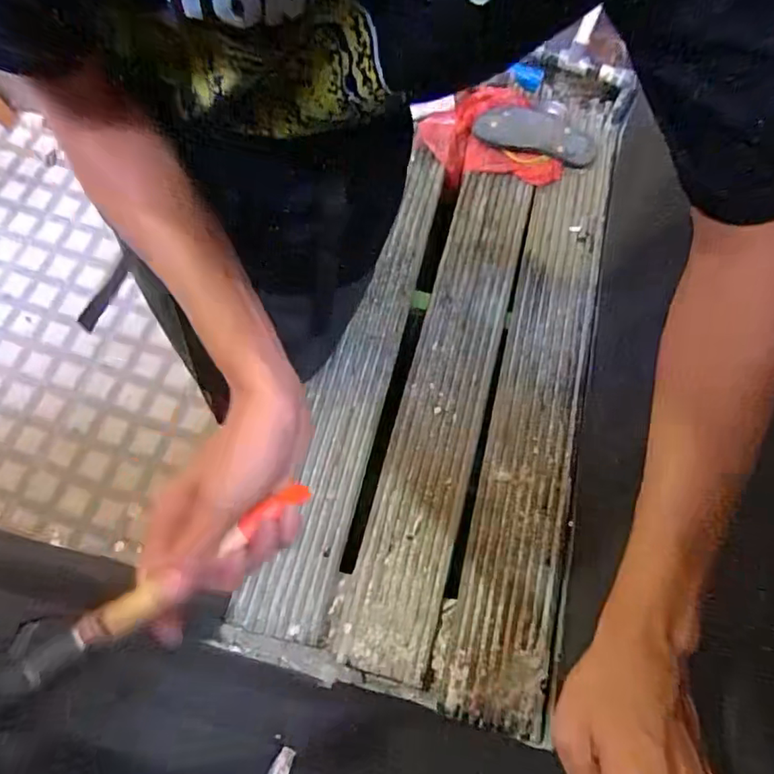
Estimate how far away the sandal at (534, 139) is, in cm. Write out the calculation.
Edges: (475, 118), (595, 149)
Actual size ~ 24.3 cm
Size in the image = sqrt((595 - 475)**2 + (149 - 118)**2) = 124 px
Focal length ~ 510 px
Distance = focal length * actual size / size in the image = 510 * 24.3 / 124 = 99.9 cm
